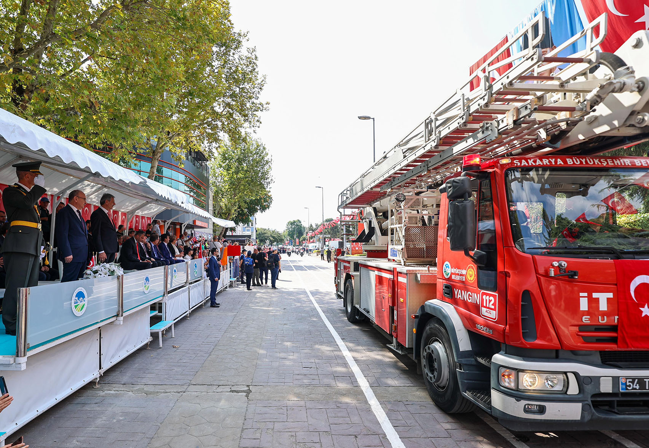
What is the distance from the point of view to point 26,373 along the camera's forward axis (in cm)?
402

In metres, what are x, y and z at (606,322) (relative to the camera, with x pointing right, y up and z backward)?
(2.26, -0.79, -3.23)

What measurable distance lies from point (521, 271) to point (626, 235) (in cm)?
106

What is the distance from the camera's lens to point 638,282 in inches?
127

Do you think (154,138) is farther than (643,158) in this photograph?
Yes

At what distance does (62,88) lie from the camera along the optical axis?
856 cm

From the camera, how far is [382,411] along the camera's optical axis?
15.6 ft

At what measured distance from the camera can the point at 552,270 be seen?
3.32 meters

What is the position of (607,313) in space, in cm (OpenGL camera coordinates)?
(227, -72, -323)

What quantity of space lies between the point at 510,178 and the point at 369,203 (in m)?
7.02

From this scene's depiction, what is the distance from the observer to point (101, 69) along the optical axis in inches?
392

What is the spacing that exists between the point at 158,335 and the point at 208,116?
40.3 ft

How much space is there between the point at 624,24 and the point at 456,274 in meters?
3.61

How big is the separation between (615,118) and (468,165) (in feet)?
4.21

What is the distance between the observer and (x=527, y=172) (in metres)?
3.88

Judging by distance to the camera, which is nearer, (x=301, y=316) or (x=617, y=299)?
(x=617, y=299)

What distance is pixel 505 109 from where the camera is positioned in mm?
4346

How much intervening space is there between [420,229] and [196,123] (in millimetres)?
13835

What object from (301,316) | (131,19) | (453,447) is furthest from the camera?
(301,316)

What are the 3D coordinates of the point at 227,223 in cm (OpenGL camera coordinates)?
(-498, 2, -2095)

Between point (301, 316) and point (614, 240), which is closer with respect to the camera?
point (614, 240)

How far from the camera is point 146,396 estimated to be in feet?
16.9

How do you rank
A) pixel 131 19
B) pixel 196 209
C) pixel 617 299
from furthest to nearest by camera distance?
pixel 196 209 > pixel 131 19 > pixel 617 299
